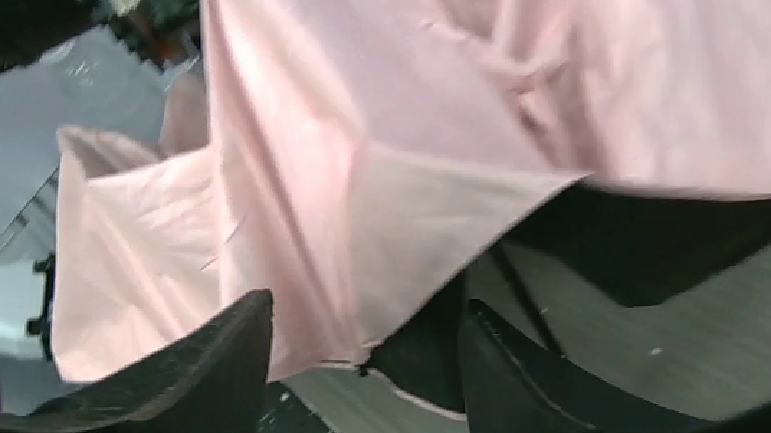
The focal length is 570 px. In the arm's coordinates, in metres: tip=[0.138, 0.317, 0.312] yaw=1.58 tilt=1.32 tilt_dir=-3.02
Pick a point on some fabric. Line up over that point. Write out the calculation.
Fabric: at (394, 105)
Spot straight below the gripper: (383, 325)
Gap right in the picture: about 0.018 m
Gap up in the picture: about 0.044 m
Picture right, in the arm's axes = (cos(yaw), sin(yaw)) = (cos(1.58), sin(1.58)) = (-0.009, 1.000)
Picture up, in the arm's axes = (-sin(yaw), cos(yaw)) = (-1.000, -0.009)
Move = gap right * picture right + gap up * picture up = 0.018 * (-0.009, 1.000) + 0.044 * (-1.000, -0.009) = (-0.044, 0.018) m
Target = tip + move = (0.138, 0.317) + (-0.044, 0.018) = (0.094, 0.335) m
Distance to move = sqrt((-0.044)^2 + 0.018^2) = 0.048 m
Already lined up (within 0.02 m)? 0.048 >= 0.02, so no
